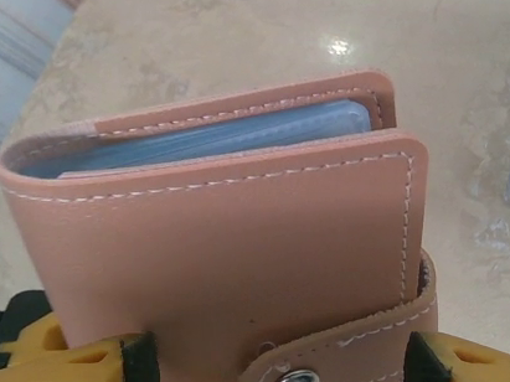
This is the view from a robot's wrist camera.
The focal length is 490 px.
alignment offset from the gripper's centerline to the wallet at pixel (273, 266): Left by 0.1 cm and up by 2.0 cm.
